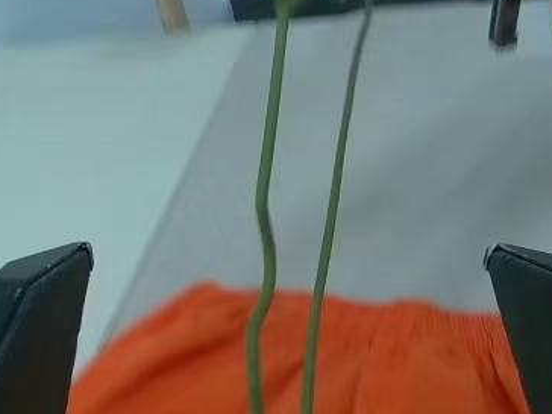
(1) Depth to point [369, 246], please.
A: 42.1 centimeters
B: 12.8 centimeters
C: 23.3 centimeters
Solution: A
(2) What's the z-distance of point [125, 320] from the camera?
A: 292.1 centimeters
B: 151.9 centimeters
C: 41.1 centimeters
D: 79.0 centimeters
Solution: C
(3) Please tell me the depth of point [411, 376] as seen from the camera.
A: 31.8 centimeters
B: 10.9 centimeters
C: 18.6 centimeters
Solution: A
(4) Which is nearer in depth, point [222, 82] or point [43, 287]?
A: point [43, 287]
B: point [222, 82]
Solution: A
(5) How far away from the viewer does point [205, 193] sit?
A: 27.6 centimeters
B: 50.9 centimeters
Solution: B
